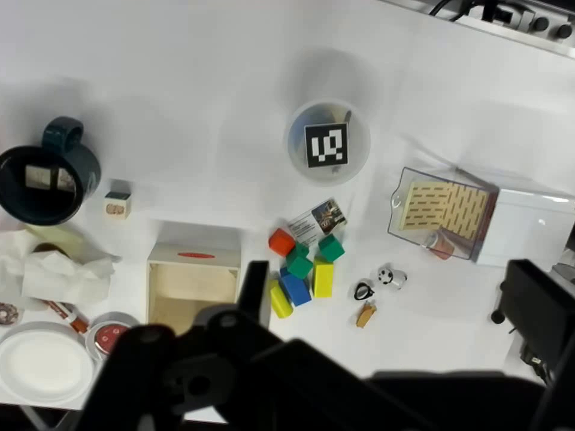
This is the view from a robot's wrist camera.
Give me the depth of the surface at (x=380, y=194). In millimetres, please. 689 millimetres
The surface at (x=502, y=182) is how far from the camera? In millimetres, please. 602 millimetres
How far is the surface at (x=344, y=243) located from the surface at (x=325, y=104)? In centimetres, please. 24.7 centimetres
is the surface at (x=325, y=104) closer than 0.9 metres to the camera Yep
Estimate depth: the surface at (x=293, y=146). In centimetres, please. 57.5 centimetres
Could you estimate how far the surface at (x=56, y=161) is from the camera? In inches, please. 21.6 inches
